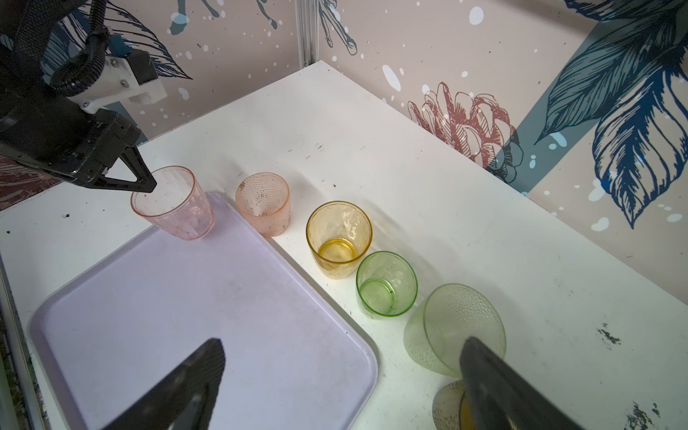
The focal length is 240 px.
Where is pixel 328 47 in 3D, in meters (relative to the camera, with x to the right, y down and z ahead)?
(-0.039, -0.409, 0.647)

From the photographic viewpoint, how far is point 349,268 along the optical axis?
0.31 meters

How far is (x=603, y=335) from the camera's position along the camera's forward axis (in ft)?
1.13

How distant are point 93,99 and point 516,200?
61.7 cm

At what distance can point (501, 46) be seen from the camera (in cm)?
39.1

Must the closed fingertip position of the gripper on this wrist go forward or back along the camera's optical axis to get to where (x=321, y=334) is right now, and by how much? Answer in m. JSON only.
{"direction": "forward", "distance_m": 0.227}

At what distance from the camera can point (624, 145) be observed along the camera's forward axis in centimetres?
35.1

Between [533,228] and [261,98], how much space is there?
0.61 meters

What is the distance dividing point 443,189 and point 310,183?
0.25 m

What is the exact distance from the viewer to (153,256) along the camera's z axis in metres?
0.36

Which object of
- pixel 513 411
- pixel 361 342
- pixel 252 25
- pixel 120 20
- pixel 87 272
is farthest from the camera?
pixel 252 25

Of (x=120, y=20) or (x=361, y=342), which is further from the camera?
(x=120, y=20)

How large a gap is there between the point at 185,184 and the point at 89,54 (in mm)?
160

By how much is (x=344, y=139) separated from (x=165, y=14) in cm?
39.1

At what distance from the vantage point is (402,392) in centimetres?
29.7

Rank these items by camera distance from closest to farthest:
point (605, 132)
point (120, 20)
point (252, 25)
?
point (605, 132) < point (120, 20) < point (252, 25)

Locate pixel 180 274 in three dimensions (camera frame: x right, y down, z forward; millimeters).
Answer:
(-236, 86, 349)

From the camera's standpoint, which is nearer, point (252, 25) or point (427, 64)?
point (427, 64)

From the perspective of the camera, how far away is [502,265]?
1.281 feet

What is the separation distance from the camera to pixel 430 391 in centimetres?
29.9

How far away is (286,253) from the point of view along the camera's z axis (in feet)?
1.25

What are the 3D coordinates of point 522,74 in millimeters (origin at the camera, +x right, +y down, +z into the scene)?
(290, -207, 392)

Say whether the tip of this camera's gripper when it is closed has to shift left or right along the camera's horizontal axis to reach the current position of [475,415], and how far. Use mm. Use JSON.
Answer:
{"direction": "right", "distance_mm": 48}

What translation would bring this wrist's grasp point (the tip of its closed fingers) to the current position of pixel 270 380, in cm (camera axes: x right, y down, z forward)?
(-8.8, 14.2, 19.8)

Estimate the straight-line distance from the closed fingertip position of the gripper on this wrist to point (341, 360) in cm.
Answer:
24.8

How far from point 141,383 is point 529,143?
665 millimetres

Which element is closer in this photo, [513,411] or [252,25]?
[513,411]
